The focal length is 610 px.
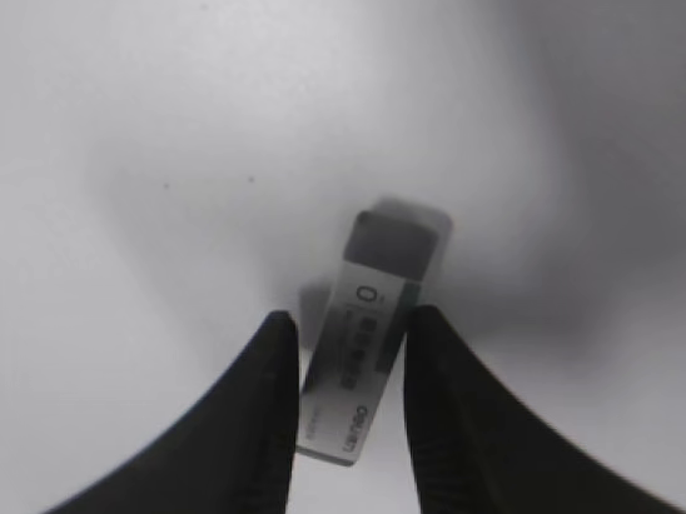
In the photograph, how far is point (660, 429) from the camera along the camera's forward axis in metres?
0.133

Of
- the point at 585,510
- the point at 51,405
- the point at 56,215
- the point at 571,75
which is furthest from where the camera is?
the point at 51,405

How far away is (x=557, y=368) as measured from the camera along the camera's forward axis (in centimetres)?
12.9

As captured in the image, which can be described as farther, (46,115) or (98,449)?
(98,449)

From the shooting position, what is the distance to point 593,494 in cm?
6.4

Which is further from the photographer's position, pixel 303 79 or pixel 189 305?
pixel 189 305

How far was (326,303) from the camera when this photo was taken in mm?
128

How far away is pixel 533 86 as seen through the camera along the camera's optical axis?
0.105 meters

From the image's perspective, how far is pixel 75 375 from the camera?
14.3 cm

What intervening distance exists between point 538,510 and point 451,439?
2.0 centimetres

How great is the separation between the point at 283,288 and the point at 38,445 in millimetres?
77

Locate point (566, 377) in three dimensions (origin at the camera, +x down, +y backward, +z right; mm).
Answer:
(25, -130, 47)

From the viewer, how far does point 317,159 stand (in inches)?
4.51

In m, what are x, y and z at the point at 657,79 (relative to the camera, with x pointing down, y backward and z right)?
(-0.030, -0.102, 0.053)

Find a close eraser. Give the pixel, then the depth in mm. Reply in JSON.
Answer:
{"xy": [366, 340], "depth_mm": 116}

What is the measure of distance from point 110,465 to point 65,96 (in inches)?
3.53

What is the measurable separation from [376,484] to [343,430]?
31 mm

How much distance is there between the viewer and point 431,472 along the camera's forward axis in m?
0.096
